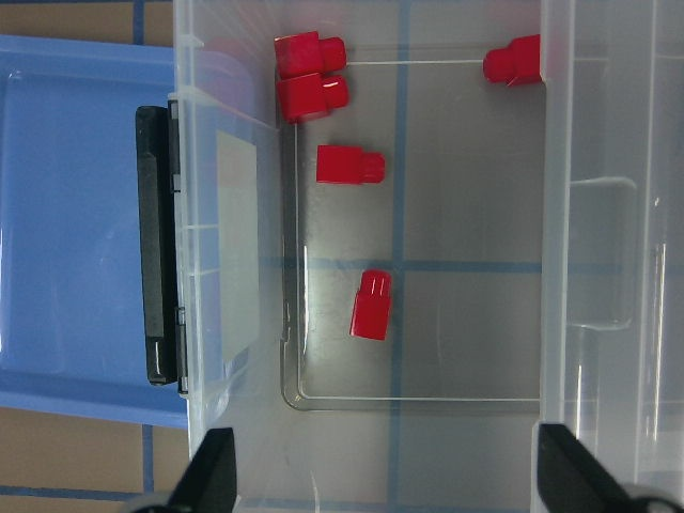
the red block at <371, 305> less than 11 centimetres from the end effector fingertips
No
